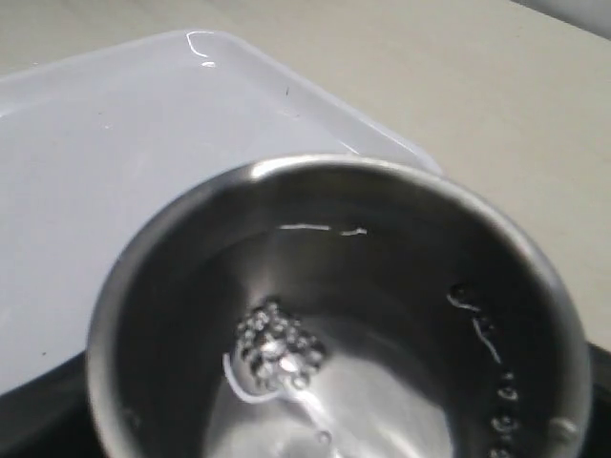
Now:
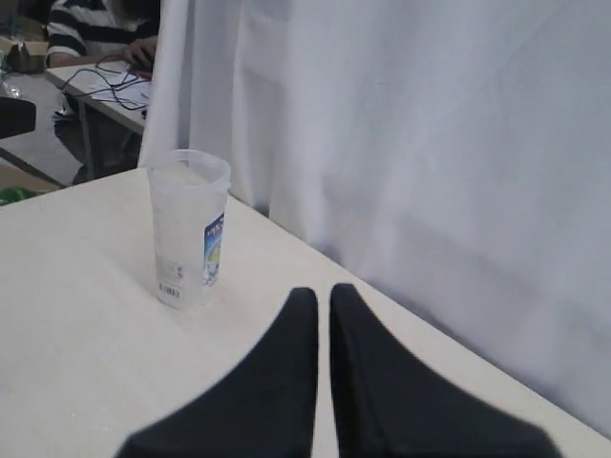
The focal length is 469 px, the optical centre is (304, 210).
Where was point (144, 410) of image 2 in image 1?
[99, 33]
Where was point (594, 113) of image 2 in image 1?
out of view
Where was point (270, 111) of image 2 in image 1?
out of view
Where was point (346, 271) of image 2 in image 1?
out of view
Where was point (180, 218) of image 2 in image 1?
out of view
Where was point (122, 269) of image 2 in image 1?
out of view
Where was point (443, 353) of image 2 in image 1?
[552, 39]
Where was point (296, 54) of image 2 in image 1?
out of view
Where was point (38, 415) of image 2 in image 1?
out of view
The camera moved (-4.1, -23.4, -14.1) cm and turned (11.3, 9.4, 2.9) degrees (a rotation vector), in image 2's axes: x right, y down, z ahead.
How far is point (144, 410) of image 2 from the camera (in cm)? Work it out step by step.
Match in image 1: (99, 33)
Lens distortion: small
Corrected for the turn = (99, 33) rotated by (-11.3, -9.4, -2.9) degrees = (7, 134)
Shift in y = 134 - 410 = -276 px
Pixels from centre = 134 - 210 = -76 px
Depth = (focal length * move down - pixels from centre * move ahead) / shift = (469 * (-23.4) - (-76) * (-14.1)) / (-276) = (-10974.6 - 1071.6) / (-276) = -12046.2 / (-276) = 43.6 cm
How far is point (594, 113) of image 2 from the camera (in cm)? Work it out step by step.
Match in image 1: out of view, so can't triangulate
Depth ~ 41.8 cm
